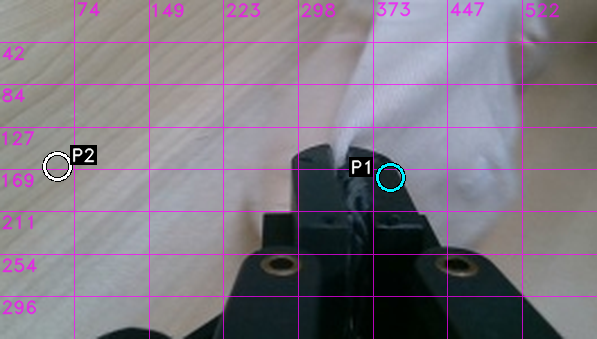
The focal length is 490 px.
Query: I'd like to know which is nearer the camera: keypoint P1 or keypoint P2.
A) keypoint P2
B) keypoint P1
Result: B
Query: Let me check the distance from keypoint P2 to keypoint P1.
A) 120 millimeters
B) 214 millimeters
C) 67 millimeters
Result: A
